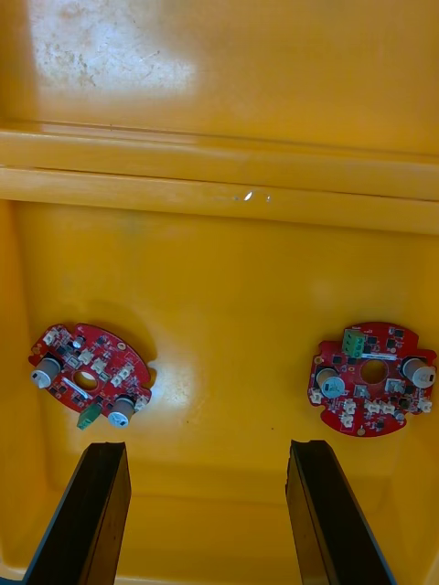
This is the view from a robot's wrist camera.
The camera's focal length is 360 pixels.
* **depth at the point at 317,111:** 0.207 meters.
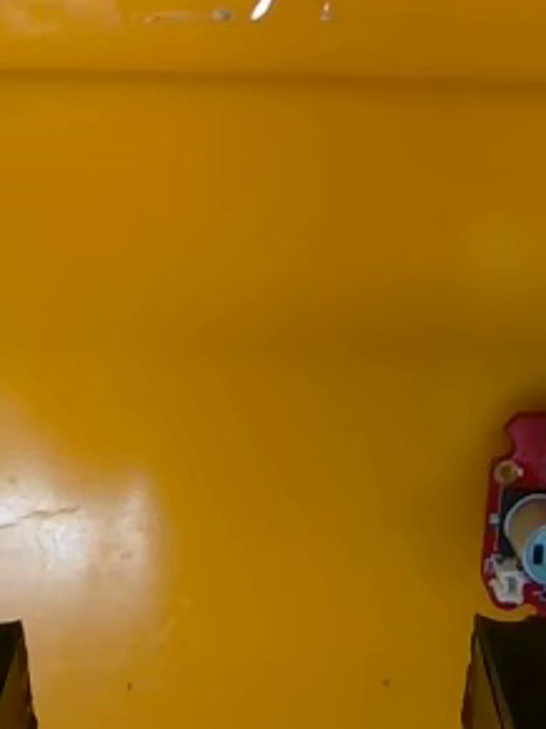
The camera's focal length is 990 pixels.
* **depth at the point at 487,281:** 0.230 meters.
